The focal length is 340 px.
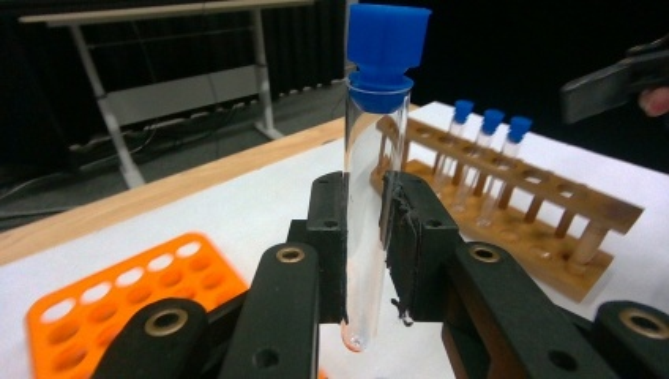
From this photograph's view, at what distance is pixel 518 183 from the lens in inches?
11.62

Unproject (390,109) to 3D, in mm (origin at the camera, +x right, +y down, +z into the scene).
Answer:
(11, -16, 68)

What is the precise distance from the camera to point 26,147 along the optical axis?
140.9cm

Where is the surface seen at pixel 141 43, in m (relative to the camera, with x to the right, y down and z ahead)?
(-0.939, -0.713, 1.649)

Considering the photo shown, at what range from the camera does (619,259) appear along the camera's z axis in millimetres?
331

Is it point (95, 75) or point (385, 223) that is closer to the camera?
point (385, 223)

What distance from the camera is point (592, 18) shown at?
2.537 feet

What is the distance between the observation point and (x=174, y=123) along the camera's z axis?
6.970 feet

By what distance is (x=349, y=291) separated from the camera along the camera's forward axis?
0.300 ft

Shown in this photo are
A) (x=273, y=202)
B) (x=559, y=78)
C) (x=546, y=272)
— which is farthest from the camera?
(x=559, y=78)

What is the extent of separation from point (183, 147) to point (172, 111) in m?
0.276

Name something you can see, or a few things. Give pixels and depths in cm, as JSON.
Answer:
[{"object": "orange rack", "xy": [119, 291], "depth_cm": 24.2}, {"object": "wooden rack", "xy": [553, 229], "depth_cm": 34.6}, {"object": "tube", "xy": [376, 196], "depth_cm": 7.9}]

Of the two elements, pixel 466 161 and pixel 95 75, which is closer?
pixel 466 161

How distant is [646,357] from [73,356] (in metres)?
0.264

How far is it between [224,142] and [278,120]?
0.393m

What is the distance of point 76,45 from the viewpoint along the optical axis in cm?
128.8

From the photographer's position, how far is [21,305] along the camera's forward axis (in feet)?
0.945

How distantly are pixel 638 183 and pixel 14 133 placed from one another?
1.937 meters
